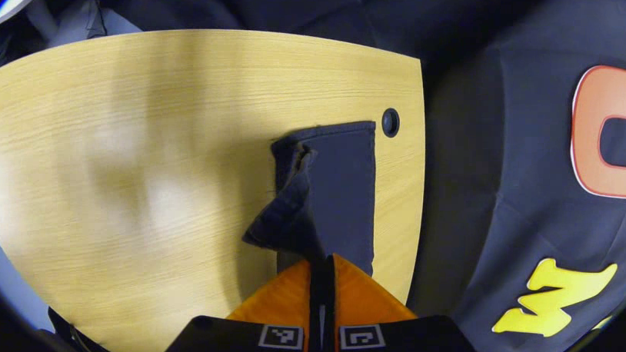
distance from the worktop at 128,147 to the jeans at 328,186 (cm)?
24.5 cm
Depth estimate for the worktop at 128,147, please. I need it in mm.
173 mm
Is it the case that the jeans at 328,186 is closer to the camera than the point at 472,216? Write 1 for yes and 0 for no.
1
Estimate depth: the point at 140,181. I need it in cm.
18.6 cm
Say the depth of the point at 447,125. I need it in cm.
45.1 cm
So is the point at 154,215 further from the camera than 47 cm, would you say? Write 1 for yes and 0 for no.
0
